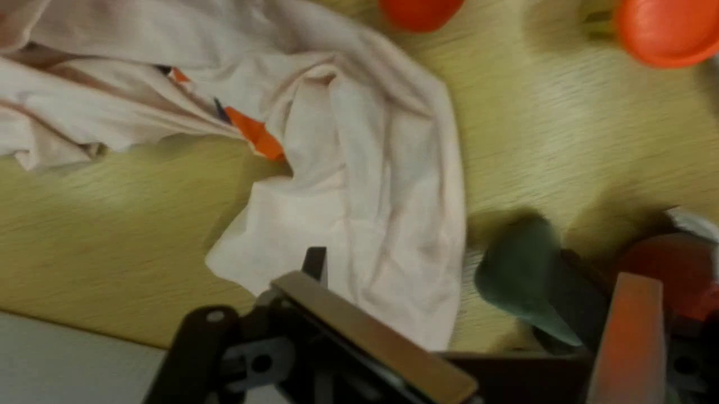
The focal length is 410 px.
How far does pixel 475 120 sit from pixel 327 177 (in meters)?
0.095

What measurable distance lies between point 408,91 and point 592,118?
0.111 meters

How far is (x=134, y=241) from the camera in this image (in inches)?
11.04

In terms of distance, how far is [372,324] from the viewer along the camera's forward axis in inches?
3.67

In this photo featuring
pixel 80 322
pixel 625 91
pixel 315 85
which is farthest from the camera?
pixel 80 322

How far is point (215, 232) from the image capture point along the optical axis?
276 millimetres

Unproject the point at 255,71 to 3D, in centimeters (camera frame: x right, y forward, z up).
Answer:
(-5.5, 21.8, 7.0)

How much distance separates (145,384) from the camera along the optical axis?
1.003ft

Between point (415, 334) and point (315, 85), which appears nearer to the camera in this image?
point (315, 85)

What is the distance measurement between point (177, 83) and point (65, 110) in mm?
67

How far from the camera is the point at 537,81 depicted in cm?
23.4

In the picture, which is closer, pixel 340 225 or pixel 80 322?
pixel 340 225

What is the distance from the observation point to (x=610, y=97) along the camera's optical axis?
0.237 meters

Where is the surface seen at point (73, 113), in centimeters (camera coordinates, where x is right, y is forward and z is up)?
(-16.5, 23.7, 5.2)

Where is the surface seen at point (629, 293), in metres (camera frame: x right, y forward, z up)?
(0.073, 0.113, -0.024)

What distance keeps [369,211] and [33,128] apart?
7.98 inches

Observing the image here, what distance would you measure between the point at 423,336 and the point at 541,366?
20.0 centimetres

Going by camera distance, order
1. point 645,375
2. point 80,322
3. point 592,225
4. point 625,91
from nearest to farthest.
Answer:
point 645,375, point 625,91, point 592,225, point 80,322

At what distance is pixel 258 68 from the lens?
0.218 meters

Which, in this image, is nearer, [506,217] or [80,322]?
[506,217]

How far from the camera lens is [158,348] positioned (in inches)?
12.58

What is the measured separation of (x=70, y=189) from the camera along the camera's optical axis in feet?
0.868

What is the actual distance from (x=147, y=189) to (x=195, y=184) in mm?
32
